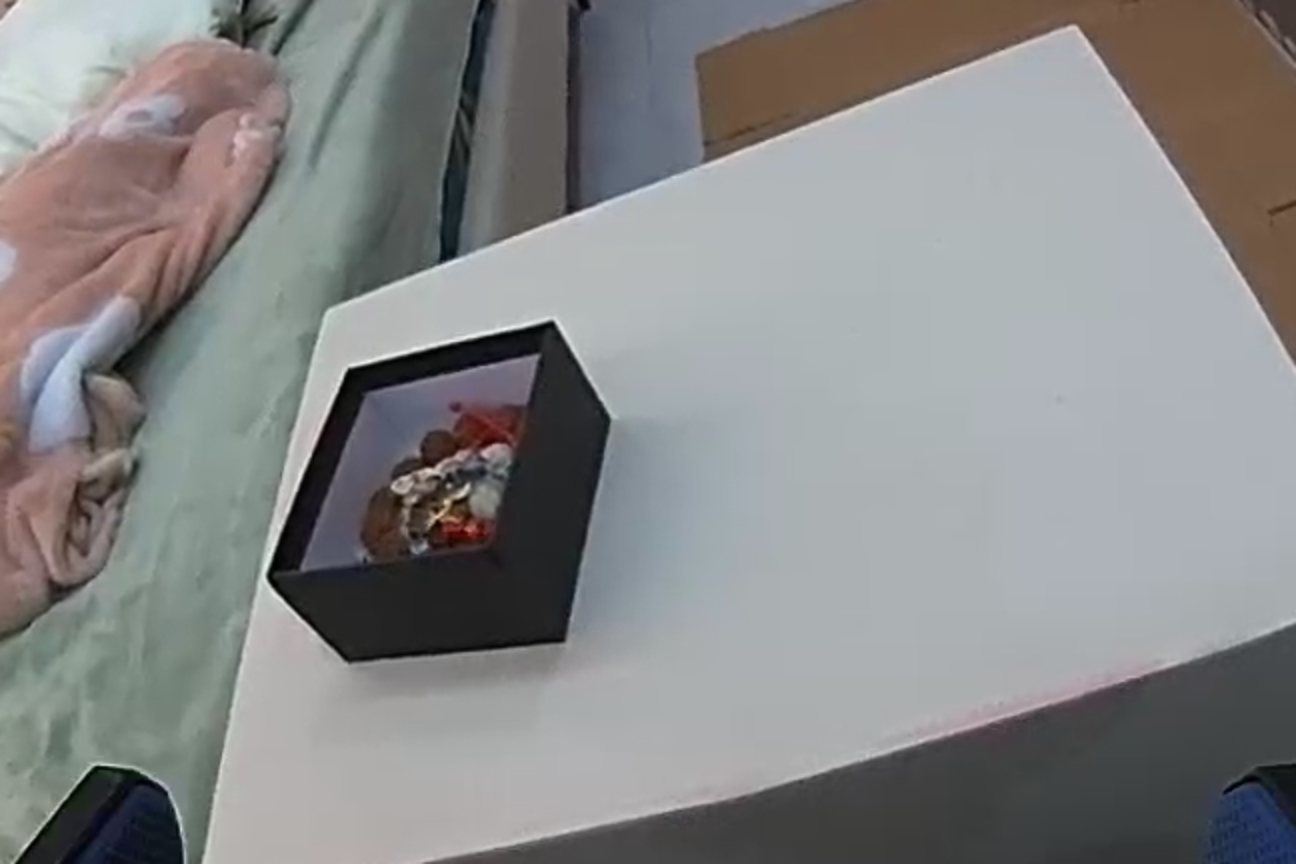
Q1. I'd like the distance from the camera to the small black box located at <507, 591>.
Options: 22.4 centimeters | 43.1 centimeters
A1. 43.1 centimeters

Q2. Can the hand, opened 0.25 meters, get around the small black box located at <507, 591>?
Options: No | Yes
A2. Yes

